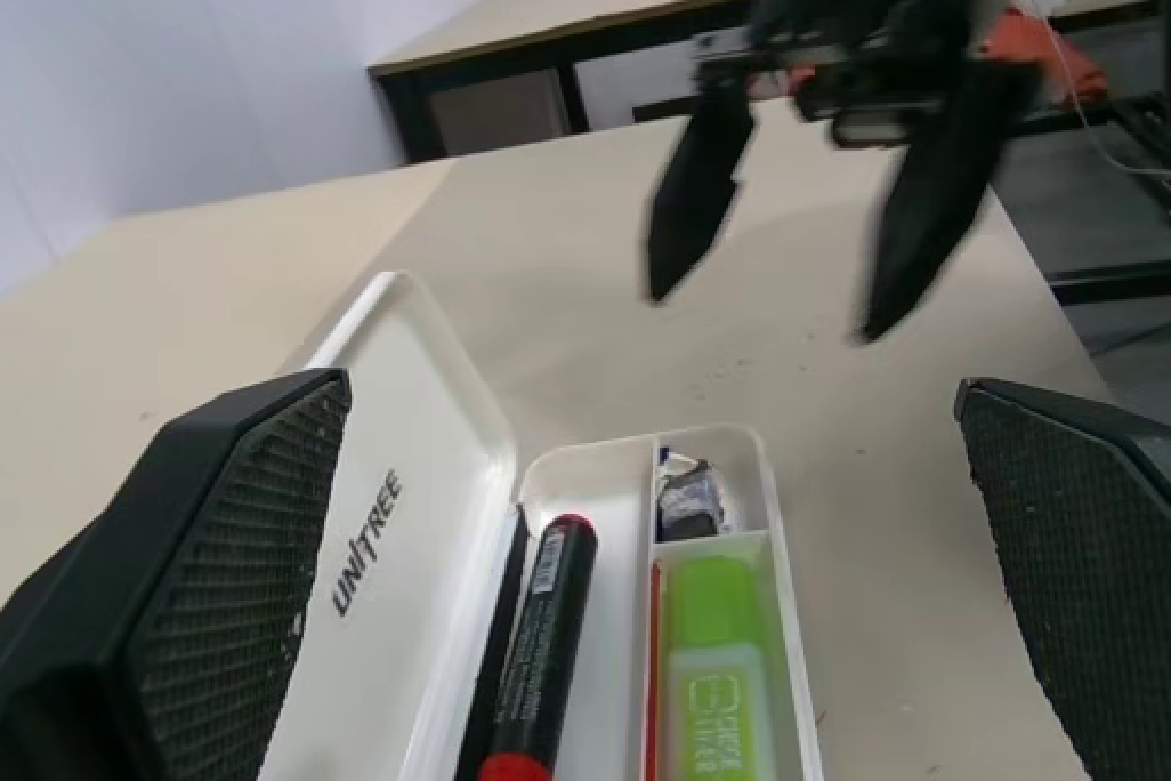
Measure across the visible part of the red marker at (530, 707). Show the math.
Physical size ≈ 1.6 cm
Opposite edges: (499, 700), (564, 715)
Size in the image = √((564 - 499)² + (715 - 700)²) = 67 px
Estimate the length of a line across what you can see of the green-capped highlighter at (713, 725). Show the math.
Physical size ≈ 2.4 cm
Opposite edges: (667, 725), (770, 725)
Size in the image = 770 - 667 = 103 px
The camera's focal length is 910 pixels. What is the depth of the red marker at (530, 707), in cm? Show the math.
Depth = focal length × physical size / size in the image = 910 × 1.6 / 67 = 21.7 cm
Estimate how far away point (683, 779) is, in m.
0.204
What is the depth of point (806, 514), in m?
0.283
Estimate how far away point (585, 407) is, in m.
0.371
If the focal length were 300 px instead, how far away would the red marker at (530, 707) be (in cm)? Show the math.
Depth = focal length × physical size / size in the image = 300 × 1.6 / 67 = 7.2 cm
